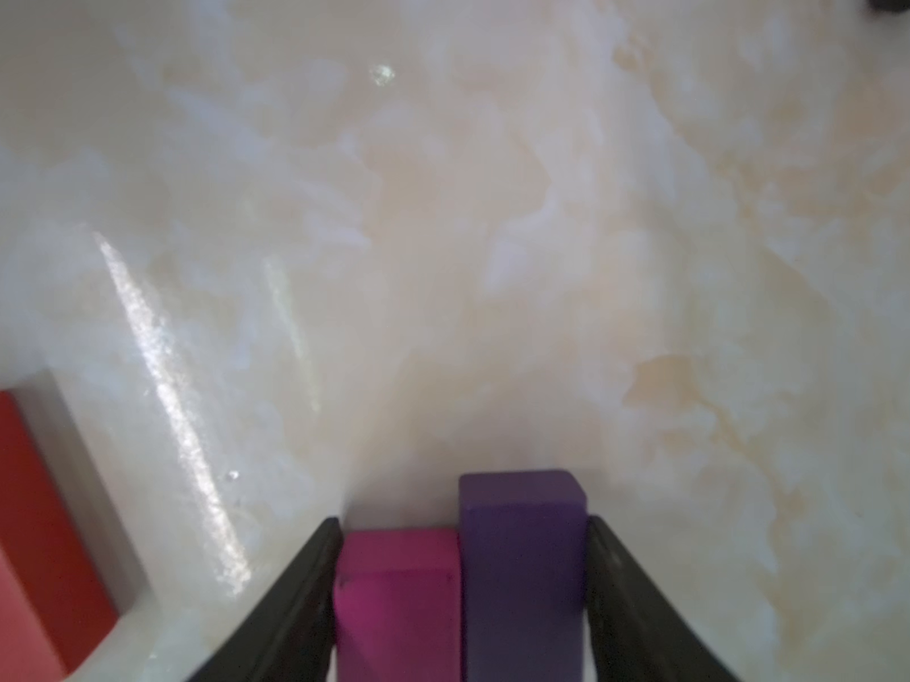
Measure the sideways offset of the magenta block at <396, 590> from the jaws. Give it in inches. 0.6 inches to the left
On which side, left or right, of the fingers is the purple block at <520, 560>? right
